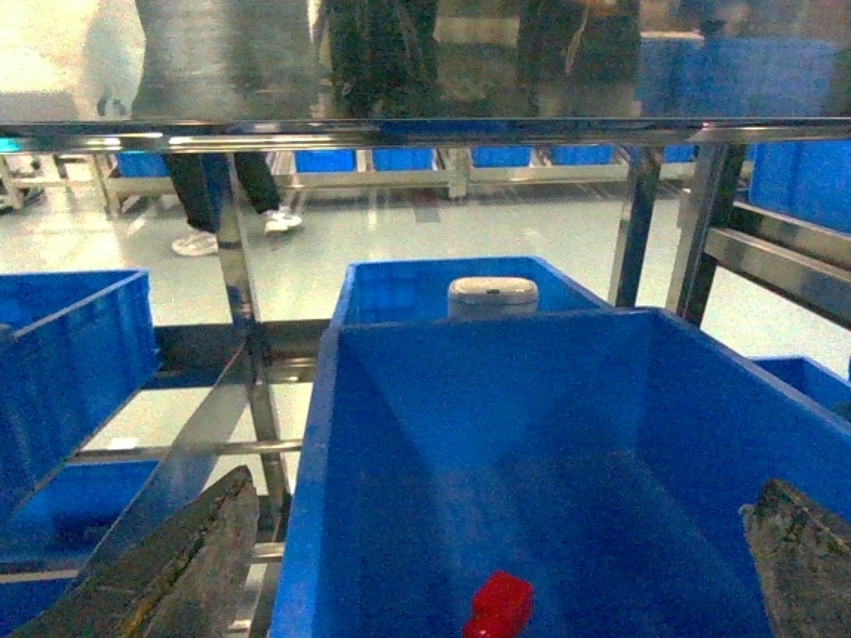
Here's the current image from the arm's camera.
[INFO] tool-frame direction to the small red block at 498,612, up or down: down
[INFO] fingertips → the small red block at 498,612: 0.359 metres
